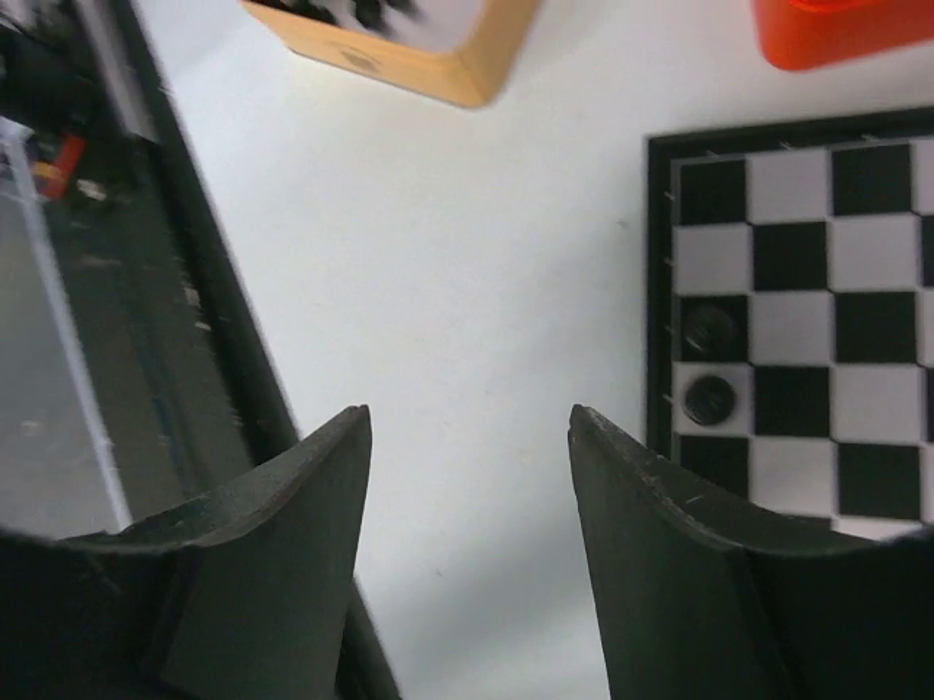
Were the photo reflected across its vertical midline, where would the round-headed black pawn at (x=711, y=397) end up, left or right?
=> left
To extend this photo's scene beyond the gripper, continuing away from the round-headed black pawn at (x=711, y=397), should I add canvas on the left or right edge?
=> left
